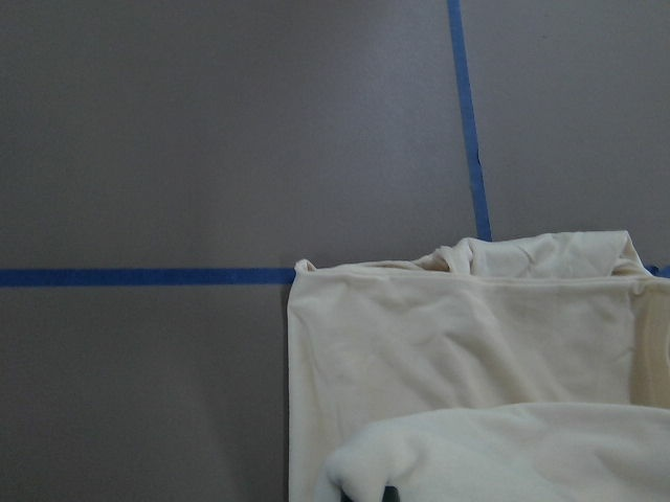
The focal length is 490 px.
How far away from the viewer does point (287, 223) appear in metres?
0.309

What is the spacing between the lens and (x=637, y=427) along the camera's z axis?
25.9cm

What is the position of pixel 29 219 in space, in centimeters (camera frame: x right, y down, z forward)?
(-17.8, -2.0, 28.3)

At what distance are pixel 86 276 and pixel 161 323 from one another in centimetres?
5.1

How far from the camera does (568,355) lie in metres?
0.319

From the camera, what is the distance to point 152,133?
1.008 feet

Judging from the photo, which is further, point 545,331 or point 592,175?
point 592,175

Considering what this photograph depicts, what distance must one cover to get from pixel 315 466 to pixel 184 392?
0.084m

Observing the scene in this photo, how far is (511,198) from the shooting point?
1.121 feet

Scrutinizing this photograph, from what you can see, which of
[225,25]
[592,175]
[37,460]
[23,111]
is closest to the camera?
[37,460]

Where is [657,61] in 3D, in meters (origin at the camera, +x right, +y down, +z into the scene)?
(0.263, -0.157, 0.394)

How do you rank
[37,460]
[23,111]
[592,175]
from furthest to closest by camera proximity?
1. [592,175]
2. [23,111]
3. [37,460]

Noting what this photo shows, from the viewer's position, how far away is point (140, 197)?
11.68 inches

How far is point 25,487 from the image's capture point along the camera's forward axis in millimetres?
252

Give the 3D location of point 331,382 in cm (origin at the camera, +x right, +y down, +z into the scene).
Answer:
(-0.2, 7.5, 28.5)

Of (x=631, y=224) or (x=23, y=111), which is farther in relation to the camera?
(x=631, y=224)

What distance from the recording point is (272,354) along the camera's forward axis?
0.288 metres

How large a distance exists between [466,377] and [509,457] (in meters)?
0.060

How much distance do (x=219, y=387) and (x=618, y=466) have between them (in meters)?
0.218

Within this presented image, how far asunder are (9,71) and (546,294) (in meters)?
0.368

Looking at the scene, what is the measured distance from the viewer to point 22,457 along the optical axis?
25.5cm

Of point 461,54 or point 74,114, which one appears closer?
point 74,114

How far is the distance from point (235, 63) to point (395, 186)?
0.447ft
